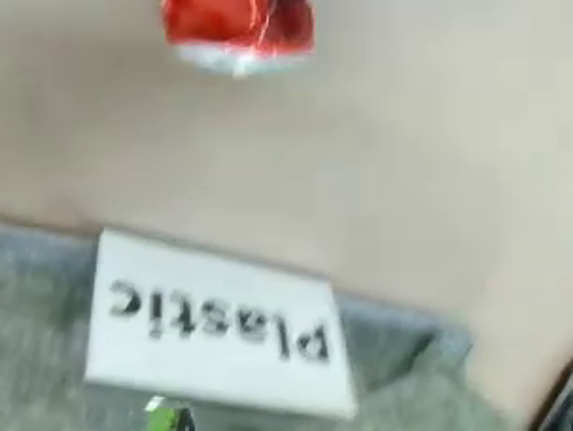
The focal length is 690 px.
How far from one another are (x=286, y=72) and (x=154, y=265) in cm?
9.5

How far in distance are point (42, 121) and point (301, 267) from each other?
13.4cm

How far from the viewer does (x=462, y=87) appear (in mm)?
301

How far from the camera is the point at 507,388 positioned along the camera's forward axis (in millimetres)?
392

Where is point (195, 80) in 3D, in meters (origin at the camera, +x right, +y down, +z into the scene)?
(-0.037, -0.054, 0.269)

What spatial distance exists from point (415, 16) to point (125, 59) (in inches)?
4.80

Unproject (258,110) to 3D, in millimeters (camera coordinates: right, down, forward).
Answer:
(-12, -43, 281)

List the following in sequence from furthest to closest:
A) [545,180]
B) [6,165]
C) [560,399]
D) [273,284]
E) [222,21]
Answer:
[560,399] → [545,180] → [273,284] → [6,165] → [222,21]

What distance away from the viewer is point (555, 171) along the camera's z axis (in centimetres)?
33.3

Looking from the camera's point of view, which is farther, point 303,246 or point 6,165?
point 303,246

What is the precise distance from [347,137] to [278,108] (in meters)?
0.034

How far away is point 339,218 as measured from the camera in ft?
1.025

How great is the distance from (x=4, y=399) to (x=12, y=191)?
0.097m

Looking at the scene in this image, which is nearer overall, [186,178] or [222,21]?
[222,21]

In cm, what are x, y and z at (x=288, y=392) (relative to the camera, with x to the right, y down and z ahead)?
(0.0, 6.8, 25.9)

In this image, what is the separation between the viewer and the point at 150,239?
292 millimetres

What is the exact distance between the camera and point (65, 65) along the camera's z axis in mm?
253

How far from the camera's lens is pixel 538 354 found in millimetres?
387

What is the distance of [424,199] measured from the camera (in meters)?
0.320

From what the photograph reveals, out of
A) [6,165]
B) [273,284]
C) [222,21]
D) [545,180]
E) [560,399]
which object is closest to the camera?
[222,21]

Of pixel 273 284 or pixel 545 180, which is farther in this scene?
pixel 545 180

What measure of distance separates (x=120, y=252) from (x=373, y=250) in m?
0.120

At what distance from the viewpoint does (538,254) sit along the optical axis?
353mm
